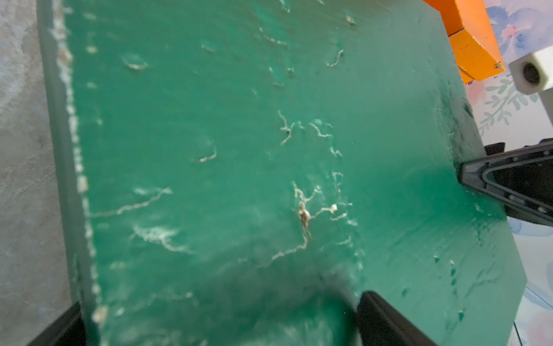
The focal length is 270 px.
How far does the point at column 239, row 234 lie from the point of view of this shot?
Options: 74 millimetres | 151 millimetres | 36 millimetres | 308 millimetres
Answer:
74 millimetres
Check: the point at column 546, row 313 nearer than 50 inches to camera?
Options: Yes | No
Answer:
Yes
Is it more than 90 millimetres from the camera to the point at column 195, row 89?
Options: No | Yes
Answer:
No
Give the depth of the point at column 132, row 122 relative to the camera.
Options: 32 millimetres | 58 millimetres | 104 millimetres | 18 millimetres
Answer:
58 millimetres
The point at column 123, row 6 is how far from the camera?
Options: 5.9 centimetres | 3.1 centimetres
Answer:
5.9 centimetres
